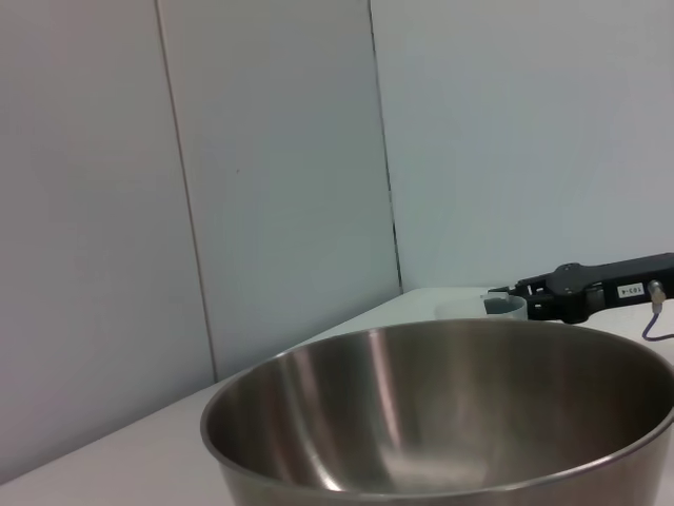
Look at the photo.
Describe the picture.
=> A large shiny metal bowl sits in the foreground on a white surface, with a small whitish cup and a black robotic arm behind it and pale panels in the background.
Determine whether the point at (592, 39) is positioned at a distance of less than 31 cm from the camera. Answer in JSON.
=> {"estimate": false}
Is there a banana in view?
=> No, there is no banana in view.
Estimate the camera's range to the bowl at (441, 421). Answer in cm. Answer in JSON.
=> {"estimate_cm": 39.0}
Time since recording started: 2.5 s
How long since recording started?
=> It has been 2.5 s since recording started.
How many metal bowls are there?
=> One metal bowl.
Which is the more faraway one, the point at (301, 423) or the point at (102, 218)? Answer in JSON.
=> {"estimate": "point at (102, 218)"}
